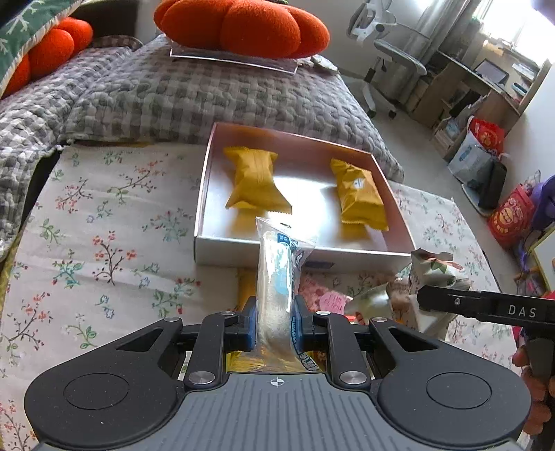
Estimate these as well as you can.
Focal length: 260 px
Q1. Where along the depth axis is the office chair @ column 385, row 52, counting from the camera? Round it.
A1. About 116 cm.

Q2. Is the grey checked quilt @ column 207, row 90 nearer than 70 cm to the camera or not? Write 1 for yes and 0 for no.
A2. 1

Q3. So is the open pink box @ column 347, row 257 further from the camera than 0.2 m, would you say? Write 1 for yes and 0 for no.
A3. 1

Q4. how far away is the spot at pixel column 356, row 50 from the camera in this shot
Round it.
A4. About 174 cm.

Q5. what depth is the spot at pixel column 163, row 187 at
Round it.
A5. About 29 cm.

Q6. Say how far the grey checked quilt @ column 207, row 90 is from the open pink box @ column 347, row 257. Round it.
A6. About 30 cm.

